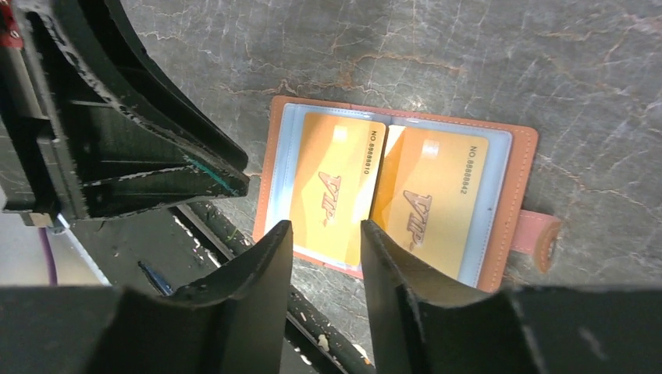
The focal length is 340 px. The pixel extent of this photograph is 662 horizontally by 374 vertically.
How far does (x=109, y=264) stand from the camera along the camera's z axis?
0.326m

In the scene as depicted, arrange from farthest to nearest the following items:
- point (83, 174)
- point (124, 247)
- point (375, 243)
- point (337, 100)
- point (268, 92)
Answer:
point (124, 247), point (268, 92), point (337, 100), point (83, 174), point (375, 243)

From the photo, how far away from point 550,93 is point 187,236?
0.270 metres

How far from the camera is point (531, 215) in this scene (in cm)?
16.7

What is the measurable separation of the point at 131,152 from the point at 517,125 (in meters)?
0.187

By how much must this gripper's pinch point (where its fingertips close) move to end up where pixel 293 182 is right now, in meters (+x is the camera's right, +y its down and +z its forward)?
(-0.022, -0.021, 0.069)

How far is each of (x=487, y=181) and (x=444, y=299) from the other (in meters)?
0.124

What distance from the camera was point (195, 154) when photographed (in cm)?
16.7

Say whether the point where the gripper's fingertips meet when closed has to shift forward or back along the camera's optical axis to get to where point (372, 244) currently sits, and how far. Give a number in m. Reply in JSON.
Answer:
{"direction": "back", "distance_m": 0.038}

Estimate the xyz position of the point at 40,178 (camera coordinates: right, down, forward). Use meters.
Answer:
(-0.122, -0.004, 0.141)

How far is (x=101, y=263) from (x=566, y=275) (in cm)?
38.5

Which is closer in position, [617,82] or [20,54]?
[20,54]

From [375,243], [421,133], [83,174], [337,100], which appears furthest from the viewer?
[337,100]

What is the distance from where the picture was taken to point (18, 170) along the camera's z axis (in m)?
0.132

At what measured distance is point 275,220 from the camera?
227 millimetres

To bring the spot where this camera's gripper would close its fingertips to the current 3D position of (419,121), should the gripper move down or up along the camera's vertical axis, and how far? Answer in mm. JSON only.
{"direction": "up", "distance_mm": 54}

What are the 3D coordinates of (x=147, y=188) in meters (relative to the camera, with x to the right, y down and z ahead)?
(-0.094, 0.000, 0.173)

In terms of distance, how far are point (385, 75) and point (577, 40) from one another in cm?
9.3

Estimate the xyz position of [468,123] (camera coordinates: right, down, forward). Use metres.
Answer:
(0.073, -0.034, 0.176)

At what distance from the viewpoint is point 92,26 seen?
0.475ft

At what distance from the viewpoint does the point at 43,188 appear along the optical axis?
0.144 metres

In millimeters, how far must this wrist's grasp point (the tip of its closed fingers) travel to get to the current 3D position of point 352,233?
55

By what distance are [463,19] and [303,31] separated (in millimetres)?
99

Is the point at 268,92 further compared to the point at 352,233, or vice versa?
the point at 268,92

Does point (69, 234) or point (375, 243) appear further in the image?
point (69, 234)

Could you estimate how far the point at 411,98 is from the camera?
191 mm

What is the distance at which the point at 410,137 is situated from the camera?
7.31 inches
